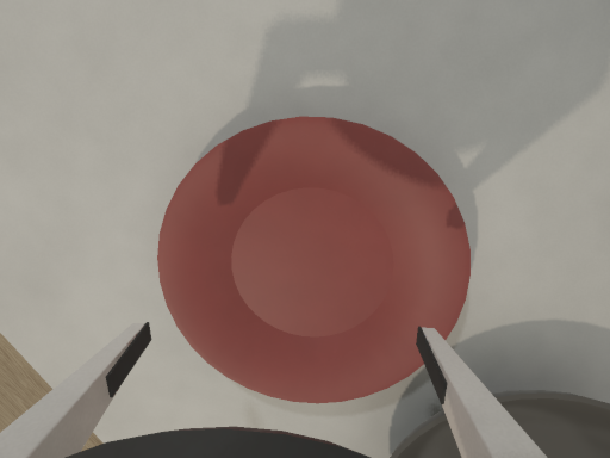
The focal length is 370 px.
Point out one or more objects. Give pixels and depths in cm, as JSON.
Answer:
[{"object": "plate", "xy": [312, 259], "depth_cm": 18.0}]

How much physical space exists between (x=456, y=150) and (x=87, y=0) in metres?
0.169

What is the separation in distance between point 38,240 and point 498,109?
0.229 meters

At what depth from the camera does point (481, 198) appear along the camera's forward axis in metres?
0.170

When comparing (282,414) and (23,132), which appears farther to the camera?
(282,414)

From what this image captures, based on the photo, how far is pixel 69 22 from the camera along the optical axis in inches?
6.18

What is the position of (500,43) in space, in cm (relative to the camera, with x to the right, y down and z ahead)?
(7.9, -7.5, 15.0)

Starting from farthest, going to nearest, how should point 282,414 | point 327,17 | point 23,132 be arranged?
1. point 282,414
2. point 23,132
3. point 327,17

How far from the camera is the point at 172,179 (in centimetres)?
17.6

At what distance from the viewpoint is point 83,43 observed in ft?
0.523

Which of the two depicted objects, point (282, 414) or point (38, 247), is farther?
point (282, 414)

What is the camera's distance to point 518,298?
0.184 m

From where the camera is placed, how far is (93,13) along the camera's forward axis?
0.155 meters

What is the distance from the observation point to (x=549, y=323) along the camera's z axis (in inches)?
7.39

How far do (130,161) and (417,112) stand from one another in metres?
0.133

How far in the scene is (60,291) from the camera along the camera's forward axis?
0.655 feet

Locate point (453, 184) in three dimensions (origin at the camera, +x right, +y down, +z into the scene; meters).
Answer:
(0.067, -0.020, 0.169)

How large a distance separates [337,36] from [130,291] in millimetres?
161
